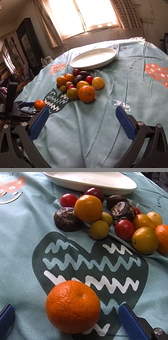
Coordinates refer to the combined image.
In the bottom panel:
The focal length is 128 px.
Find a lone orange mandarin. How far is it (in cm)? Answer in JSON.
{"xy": [73, 307], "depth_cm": 8.5}
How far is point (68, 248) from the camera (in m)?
0.15
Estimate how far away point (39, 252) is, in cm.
14.6
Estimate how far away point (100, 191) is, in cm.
19.7
